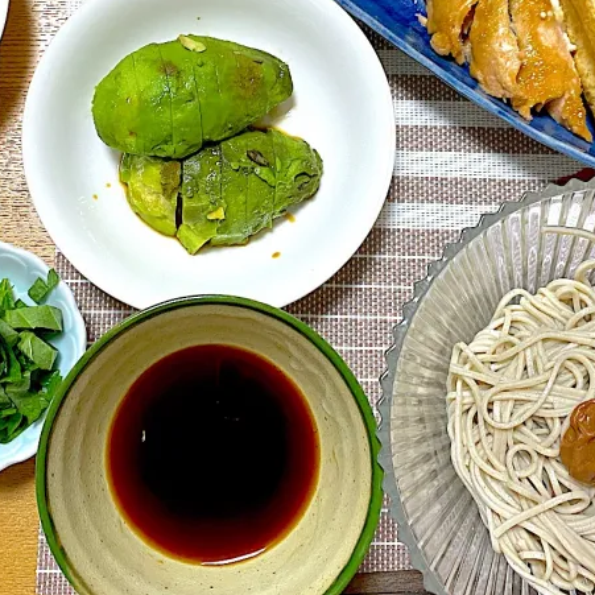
So how long's the green avocado piece seen at (x=186, y=94)? (in centimetres) No need to be exact.
Answer:
8
Judging by the image, how wide do you think the green avocado piece seen at (x=186, y=94) is? (in centimetres) No need to be exact.
Answer:
5
distance camera the white bowl seen at (x=310, y=115)
(in centimetres) No need to be exact.
Answer:
52
